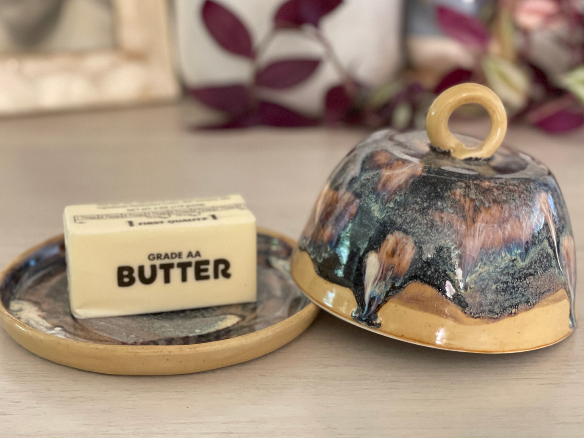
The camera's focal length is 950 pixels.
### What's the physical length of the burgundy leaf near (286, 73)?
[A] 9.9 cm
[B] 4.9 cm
B

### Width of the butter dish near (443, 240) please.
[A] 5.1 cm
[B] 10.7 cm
B

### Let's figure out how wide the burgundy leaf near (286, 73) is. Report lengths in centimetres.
1.9 cm

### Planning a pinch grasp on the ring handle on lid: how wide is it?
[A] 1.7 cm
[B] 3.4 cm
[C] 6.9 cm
B

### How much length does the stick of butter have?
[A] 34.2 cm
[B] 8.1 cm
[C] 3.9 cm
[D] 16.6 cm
B

